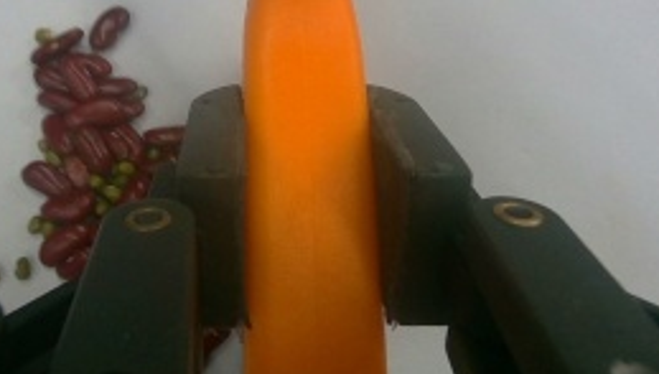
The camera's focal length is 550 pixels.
Seen from the camera, the surface at x=120, y=281 lies at a depth of 6cm.
When the surface at x=171, y=87 and the surface at x=601, y=278 are compared by distance to the camera, the closer is the surface at x=601, y=278.
The actual distance between the surface at x=171, y=87 and the surface at x=405, y=64 is close to 8cm.
With the surface at x=3, y=148 set to zero depth, the surface at x=405, y=64 sits at 4cm.
